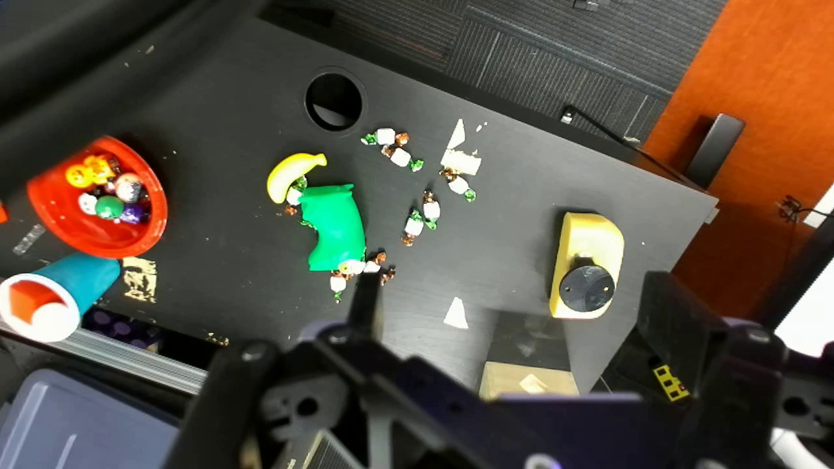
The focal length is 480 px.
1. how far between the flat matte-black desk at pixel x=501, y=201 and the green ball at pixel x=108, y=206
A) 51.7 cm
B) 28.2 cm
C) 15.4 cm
A) 51.7 cm
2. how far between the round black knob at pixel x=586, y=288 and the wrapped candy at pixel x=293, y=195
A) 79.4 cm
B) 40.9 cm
B) 40.9 cm
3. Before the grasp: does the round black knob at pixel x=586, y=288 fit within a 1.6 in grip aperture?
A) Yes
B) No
B) No
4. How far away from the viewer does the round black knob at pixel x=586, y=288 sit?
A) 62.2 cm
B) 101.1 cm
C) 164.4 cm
A) 62.2 cm
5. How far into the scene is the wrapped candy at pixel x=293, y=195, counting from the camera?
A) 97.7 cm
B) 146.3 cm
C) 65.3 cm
C) 65.3 cm
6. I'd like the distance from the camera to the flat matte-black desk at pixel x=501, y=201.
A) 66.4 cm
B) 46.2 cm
A) 66.4 cm
